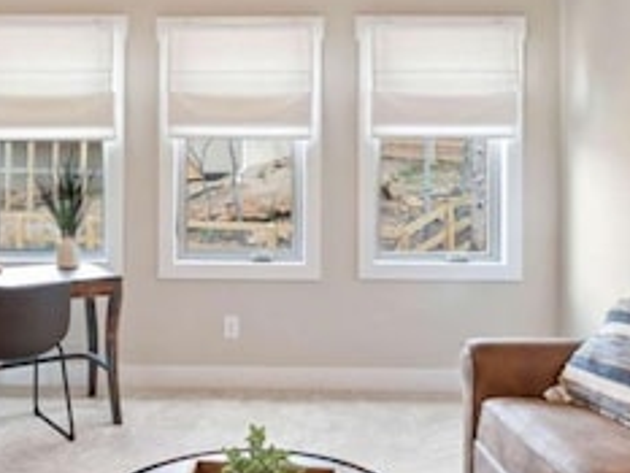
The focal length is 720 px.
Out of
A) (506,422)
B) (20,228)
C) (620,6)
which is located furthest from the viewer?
(20,228)

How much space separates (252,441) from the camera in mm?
1787

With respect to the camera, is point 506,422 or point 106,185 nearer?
point 506,422

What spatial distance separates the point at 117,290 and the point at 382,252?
155cm

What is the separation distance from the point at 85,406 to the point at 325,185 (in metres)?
1.77

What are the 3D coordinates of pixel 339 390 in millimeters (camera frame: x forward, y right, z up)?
(4231, 110, -839)

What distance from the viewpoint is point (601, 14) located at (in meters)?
3.71

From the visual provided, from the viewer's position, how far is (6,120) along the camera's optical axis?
3.94 meters

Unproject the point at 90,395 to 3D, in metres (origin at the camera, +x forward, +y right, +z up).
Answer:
(3.98, -1.24, -0.85)

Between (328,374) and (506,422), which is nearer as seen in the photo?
(506,422)

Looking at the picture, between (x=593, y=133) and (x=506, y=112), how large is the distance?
48cm

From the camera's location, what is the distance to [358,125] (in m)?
4.13

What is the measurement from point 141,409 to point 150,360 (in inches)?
17.3

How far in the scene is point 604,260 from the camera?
3.82 meters

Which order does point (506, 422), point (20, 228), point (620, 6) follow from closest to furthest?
point (506, 422) → point (620, 6) → point (20, 228)

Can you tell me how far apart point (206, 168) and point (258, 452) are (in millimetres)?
2623

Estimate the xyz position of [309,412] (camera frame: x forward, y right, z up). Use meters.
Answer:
(3.88, -0.05, -0.88)

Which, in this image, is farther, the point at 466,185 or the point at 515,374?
the point at 466,185

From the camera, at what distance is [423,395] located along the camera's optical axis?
422cm

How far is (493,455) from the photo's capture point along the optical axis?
2608 millimetres

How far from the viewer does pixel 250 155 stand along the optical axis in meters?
4.19

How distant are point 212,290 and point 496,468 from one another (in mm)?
2046

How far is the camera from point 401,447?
351 cm
